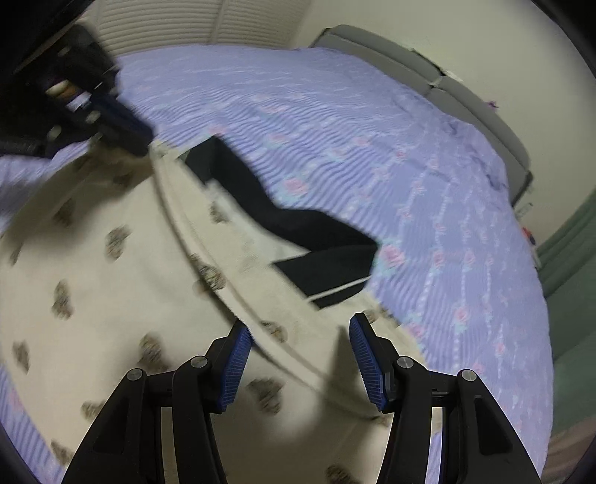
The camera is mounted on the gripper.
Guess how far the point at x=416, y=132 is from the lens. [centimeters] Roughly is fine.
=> 52 cm
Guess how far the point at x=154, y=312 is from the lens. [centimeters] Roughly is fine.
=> 10 cm
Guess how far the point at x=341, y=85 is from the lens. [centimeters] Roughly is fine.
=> 54 cm
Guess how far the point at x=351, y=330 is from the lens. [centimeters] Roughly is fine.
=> 11 cm
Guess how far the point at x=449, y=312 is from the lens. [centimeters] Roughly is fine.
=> 18 cm
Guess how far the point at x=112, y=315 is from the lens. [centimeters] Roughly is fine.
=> 10 cm
